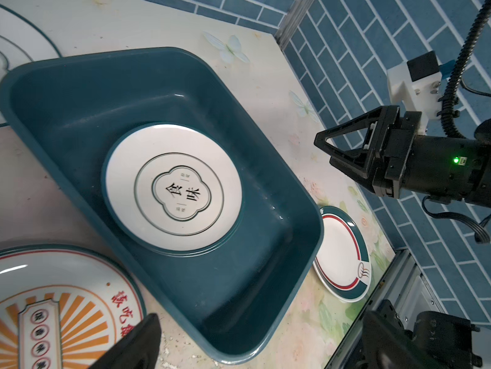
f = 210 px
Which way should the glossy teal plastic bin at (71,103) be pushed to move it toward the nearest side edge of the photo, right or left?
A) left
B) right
A
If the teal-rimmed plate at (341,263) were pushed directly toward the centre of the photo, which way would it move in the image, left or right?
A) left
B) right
A
